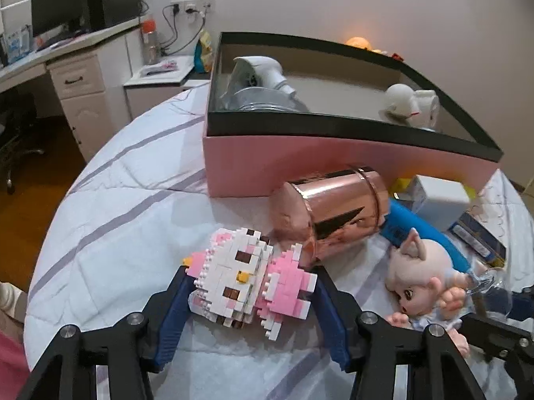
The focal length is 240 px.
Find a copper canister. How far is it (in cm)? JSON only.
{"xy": [326, 213], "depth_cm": 10.0}
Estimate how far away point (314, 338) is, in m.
0.10
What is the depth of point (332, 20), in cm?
91.9
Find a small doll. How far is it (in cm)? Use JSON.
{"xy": [429, 287], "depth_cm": 8.9}
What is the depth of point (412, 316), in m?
0.10
